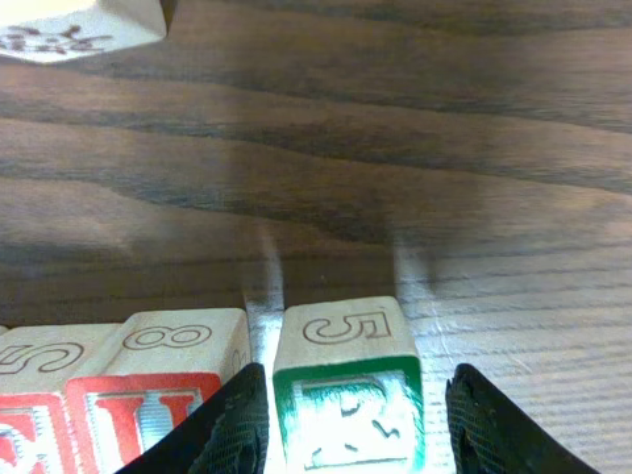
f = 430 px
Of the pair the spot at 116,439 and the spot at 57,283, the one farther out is the spot at 57,283.
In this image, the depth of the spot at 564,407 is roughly 12.1 cm.
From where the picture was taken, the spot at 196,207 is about 10.8 cm away.
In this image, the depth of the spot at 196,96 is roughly 10.1 cm.
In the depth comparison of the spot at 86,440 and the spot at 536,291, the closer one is the spot at 86,440.
